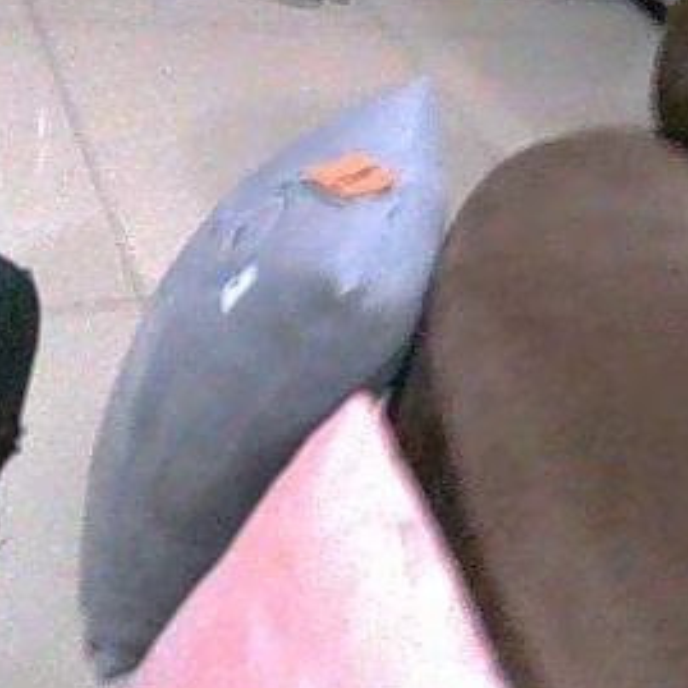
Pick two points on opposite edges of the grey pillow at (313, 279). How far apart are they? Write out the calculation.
Actual span ≈ 37.0 cm
Edge pixels: (83, 541), (438, 138)
Span in pixels = √((438 − 83)² + (541 − 138)²) = 537 px
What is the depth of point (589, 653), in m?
0.400
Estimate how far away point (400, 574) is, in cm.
44.2
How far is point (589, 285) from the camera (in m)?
0.549
